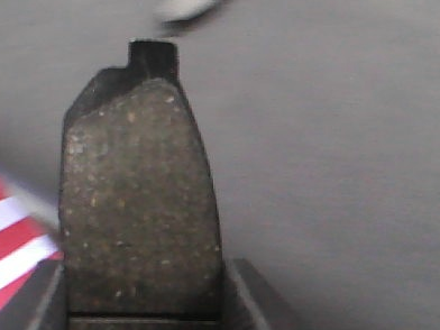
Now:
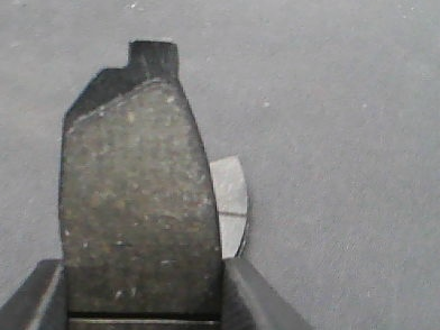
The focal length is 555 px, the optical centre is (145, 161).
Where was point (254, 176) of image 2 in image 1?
out of view
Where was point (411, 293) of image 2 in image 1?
out of view
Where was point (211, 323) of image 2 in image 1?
moved
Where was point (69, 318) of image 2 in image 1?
on the gripper
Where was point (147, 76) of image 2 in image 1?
moved
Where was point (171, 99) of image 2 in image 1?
moved
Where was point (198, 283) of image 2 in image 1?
moved
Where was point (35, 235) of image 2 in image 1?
[388, 88]
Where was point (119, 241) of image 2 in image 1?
moved
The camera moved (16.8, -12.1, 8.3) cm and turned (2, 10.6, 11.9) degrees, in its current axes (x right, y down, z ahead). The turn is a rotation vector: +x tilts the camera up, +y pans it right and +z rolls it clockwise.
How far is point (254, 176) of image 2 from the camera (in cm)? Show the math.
Match in image 1: out of view, so can't triangulate
Depth by eye ≈ 39.2 cm
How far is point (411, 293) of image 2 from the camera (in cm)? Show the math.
Match in image 1: out of view, so can't triangulate
Depth by eye ≈ 32.6 cm
